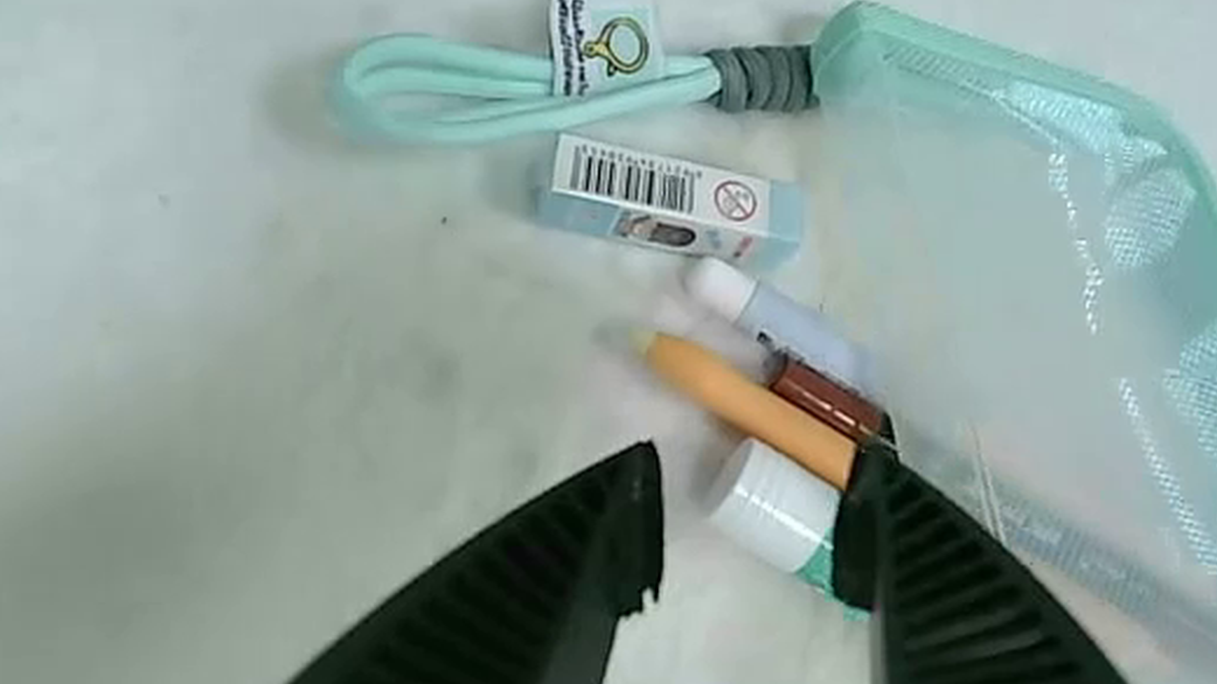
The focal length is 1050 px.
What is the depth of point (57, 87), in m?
0.210
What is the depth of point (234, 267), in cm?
20.6
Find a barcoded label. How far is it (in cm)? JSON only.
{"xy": [666, 199], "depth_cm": 22.6}
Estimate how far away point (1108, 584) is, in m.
0.250
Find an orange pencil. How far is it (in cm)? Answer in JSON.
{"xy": [729, 395], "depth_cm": 21.8}
